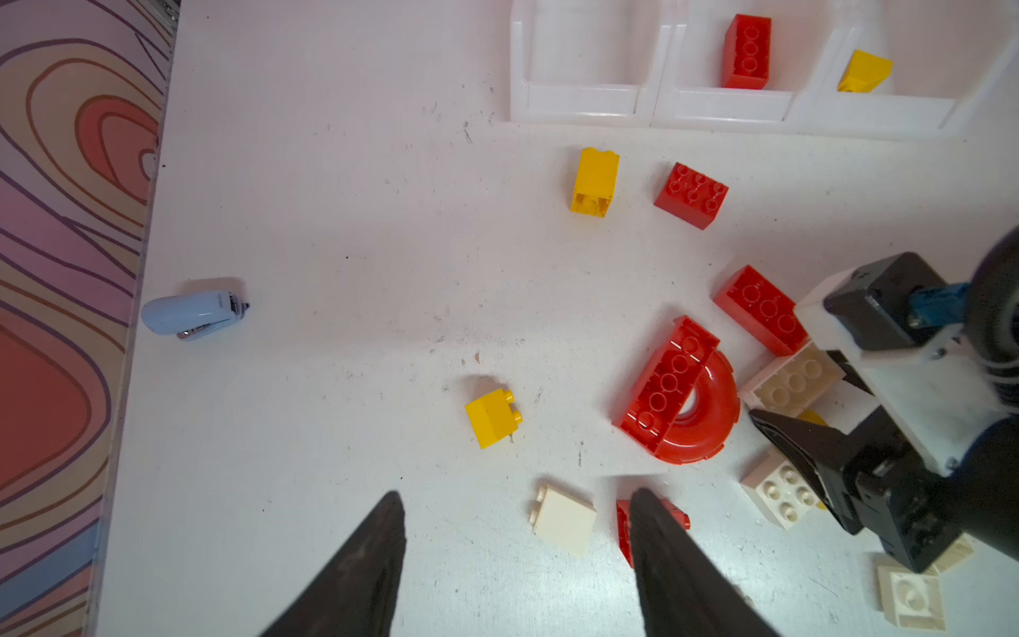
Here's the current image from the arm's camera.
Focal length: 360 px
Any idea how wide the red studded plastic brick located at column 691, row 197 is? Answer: 4.6 centimeters
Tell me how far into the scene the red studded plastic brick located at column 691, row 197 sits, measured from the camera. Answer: 29.7 centimeters
